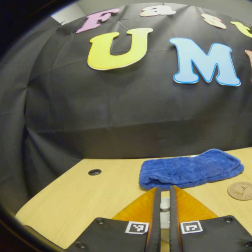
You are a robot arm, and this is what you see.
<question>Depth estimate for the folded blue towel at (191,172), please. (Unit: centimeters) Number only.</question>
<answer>33.4</answer>
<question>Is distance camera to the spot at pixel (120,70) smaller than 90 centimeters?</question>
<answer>Yes.</answer>
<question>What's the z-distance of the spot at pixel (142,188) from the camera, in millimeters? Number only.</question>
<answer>346</answer>
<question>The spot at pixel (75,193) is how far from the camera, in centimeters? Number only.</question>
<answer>33.6</answer>
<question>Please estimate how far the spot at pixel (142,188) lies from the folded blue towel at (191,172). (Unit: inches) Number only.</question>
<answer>6.8</answer>
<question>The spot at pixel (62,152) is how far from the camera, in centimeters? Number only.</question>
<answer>66.8</answer>
